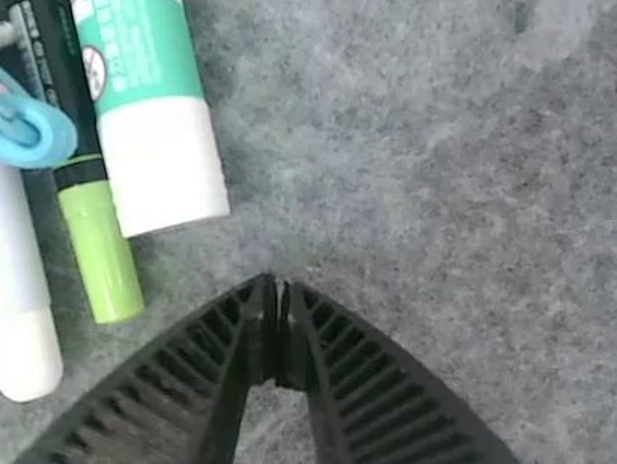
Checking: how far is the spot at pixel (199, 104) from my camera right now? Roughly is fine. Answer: I'd say 12cm.
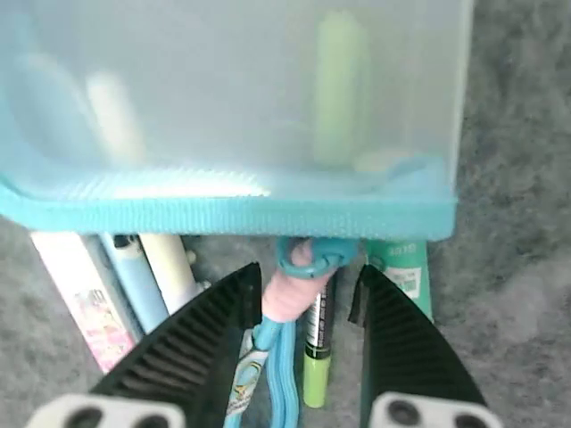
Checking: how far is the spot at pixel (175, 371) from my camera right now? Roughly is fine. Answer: I'd say 9cm.
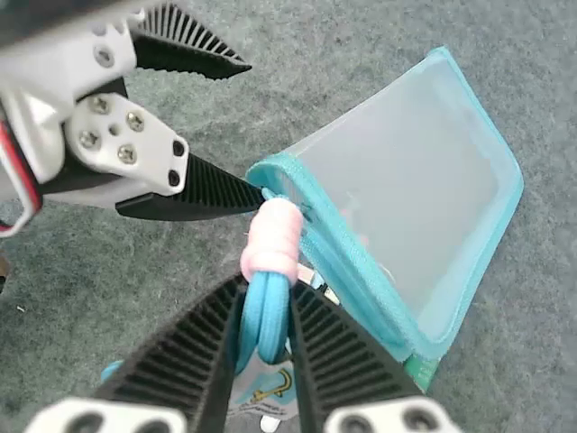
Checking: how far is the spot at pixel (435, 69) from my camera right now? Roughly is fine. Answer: I'd say 33cm.
